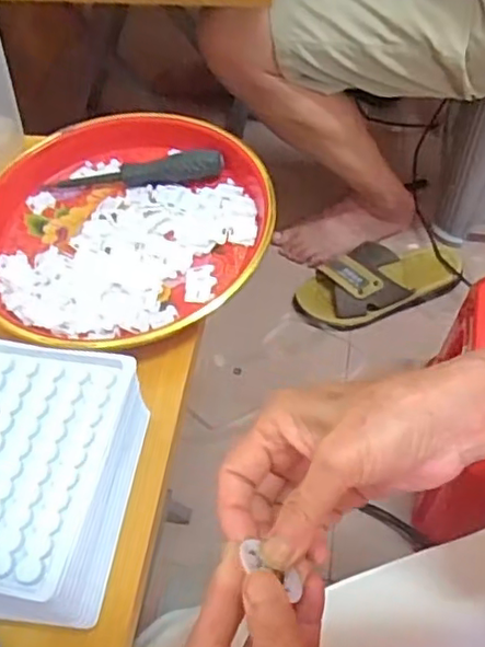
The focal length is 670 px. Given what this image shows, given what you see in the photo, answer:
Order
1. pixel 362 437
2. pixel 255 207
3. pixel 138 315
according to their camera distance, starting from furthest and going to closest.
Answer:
pixel 255 207, pixel 138 315, pixel 362 437

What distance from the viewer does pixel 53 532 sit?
0.333 meters

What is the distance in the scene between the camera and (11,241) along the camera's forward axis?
20.90 inches

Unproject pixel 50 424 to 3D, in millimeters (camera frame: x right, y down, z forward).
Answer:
(-102, 54, 367)

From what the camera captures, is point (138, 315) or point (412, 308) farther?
point (412, 308)

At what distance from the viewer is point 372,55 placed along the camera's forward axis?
79.5 cm

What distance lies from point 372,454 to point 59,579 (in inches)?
6.36

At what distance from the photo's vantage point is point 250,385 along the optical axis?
1.032 meters

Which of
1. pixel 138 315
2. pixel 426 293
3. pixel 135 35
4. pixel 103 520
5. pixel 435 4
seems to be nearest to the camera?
pixel 103 520

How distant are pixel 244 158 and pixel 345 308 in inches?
20.98

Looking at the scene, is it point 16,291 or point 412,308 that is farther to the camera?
point 412,308

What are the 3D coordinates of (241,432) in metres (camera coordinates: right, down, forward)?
(0.000, 0.159, 0.969)

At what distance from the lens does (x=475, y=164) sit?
1.052m

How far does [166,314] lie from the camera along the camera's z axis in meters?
0.470

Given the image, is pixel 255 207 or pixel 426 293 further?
pixel 426 293

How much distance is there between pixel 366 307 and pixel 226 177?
1.742ft

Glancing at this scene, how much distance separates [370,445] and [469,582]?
6.97 inches

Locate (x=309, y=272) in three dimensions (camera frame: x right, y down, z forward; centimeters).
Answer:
(11.2, -8.5, 111.4)

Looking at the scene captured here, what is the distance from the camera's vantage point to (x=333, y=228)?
1.103m

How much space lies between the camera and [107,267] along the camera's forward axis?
497 mm

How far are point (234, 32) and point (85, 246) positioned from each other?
405 millimetres

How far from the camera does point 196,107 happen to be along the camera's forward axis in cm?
134.2

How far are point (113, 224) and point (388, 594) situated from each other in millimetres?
325
